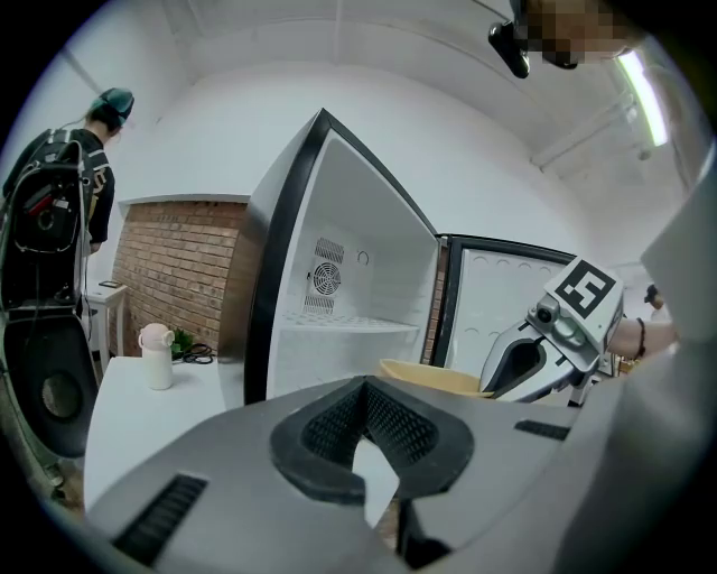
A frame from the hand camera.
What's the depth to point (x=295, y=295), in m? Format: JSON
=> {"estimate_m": 0.367}
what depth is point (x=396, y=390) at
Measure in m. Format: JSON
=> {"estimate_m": 0.088}
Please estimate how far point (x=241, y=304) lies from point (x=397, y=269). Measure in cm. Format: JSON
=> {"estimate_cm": 41.5}
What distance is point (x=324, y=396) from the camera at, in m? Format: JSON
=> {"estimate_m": 0.084}
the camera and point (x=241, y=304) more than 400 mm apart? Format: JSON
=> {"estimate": false}
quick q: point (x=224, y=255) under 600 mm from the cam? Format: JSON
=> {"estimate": false}
